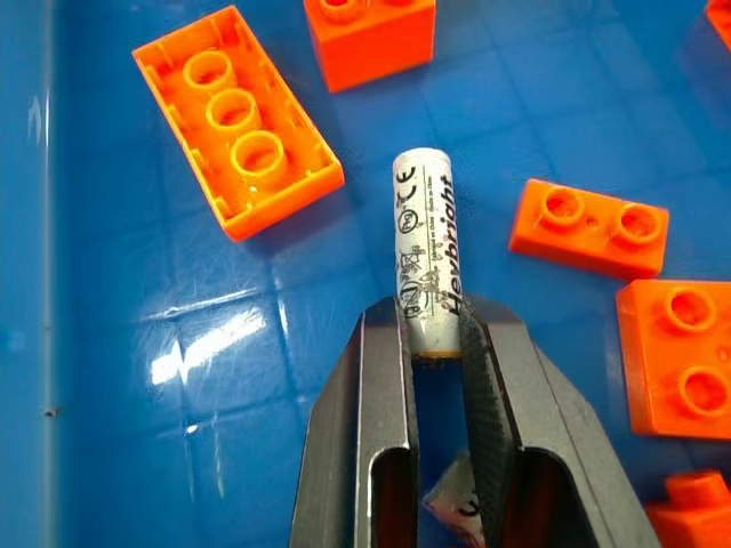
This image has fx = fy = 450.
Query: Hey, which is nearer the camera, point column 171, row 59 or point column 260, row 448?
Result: point column 260, row 448
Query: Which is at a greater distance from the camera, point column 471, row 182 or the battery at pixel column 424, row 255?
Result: point column 471, row 182
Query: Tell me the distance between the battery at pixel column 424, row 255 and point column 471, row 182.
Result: 0.034 m
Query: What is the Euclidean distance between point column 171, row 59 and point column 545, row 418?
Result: 0.134 m
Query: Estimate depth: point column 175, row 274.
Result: 0.122 m
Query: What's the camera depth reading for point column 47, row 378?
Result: 0.113 m
